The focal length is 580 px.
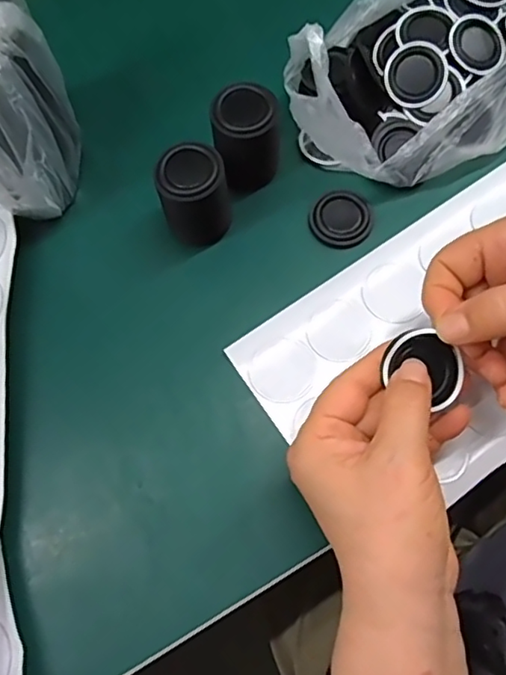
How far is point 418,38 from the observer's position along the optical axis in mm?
361

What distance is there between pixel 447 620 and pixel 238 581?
0.111 meters

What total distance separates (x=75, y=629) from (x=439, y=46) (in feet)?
1.307

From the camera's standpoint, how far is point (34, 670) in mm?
287

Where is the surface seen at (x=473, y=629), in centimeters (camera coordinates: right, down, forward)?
(10.4, 13.7, 27.2)

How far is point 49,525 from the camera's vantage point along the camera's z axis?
313 millimetres

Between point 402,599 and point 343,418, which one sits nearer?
point 402,599

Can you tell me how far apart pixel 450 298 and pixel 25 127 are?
9.14 inches

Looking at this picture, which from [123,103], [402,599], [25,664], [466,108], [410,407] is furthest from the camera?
[123,103]

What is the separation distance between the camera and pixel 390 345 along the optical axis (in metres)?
0.279

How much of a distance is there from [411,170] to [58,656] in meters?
0.332

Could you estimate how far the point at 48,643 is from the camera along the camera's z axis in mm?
293

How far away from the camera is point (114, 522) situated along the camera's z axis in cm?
31.3

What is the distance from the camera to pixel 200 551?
1.016 ft

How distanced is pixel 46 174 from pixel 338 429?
0.219 meters

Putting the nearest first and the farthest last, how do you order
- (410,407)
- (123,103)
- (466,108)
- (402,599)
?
(402,599) → (410,407) → (466,108) → (123,103)

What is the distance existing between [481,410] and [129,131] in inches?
11.58

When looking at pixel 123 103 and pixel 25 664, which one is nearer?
pixel 25 664

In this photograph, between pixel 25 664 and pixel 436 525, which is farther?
pixel 25 664

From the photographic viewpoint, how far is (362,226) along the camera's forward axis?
1.168 ft

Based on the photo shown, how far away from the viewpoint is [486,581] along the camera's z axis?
1.216ft

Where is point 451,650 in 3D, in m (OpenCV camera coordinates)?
(0.082, 0.129, 0.239)

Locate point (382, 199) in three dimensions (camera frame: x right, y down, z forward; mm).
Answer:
(83, -88, 369)
